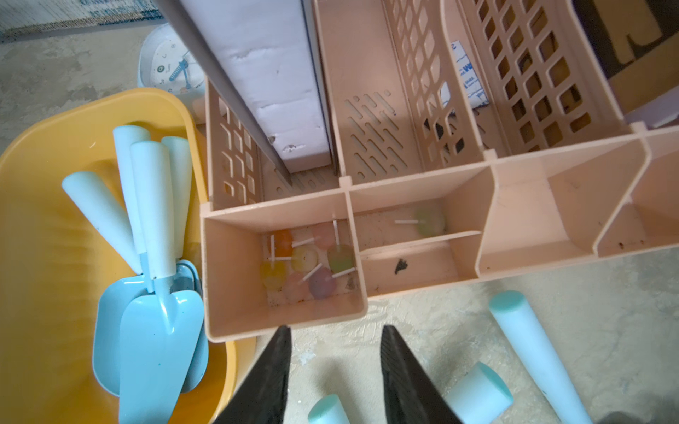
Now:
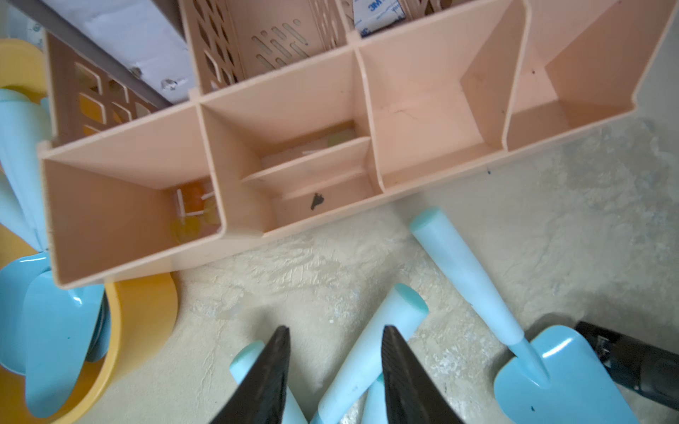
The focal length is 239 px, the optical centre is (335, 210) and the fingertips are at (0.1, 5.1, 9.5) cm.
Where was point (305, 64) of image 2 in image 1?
[445, 171]
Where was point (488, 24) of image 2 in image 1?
[598, 152]
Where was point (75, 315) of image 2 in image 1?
[169, 343]
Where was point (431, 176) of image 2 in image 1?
[523, 269]
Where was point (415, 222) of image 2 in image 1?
[496, 303]
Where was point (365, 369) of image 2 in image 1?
out of view
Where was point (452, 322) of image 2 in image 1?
[519, 404]
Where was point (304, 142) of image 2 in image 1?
[392, 209]
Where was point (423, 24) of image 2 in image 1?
[549, 153]
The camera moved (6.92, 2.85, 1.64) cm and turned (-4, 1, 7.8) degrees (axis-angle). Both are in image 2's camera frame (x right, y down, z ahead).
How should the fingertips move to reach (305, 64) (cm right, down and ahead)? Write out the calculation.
Same point in image 1: (445, 171)
Lens distortion: small
Without the rotation = (445, 171) rotated by (4, -1, -7.8) degrees = (434, 140)
Parallax in x = 434 - 305 = 129 px
Pixels from centre = 434 - 335 = 99 px
Depth = (focal length * move right - pixels from centre * move ahead) / parallax = (239 * 6.92 - 99 * 1.64) / 129 = (1653.88 - 162.36) / 129 = 1491.52 / 129 = 11.6 cm
Right of the camera ≈ -1.4 cm
Down from the camera ≈ -6.6 cm
From the fingertips = (right, down, depth) - fingertips = (-1.4, -6.6, 11.6) - (0.1, 5.1, 9.5) = (-1.5, -11.7, 2.1) cm
Is that point where the fingertips would close? no
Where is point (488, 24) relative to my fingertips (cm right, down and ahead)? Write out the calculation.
Same point in image 1: (598, 152)
Lens distortion: small
Without the rotation = (598, 152) rotated by (4, -1, -7.8) degrees = (584, 100)
Parallax in x = 584 - 488 = 96 px
Pixels from centre = 584 - 335 = 249 px
Depth = (focal length * move right - pixels from centre * move ahead) / parallax = (239 * 6.92 - 249 * 1.64) / 96 = (1653.88 - 408.36) / 96 = 1245.52 / 96 = 13.0 cm
Right of the camera ≈ 8.4 cm
Down from the camera ≈ -9.5 cm
From the fingertips = (right, down, depth) - fingertips = (8.4, -9.5, 13.0) - (0.1, 5.1, 9.5) = (8.3, -14.6, 3.5) cm
Is that point where the fingertips would close? no
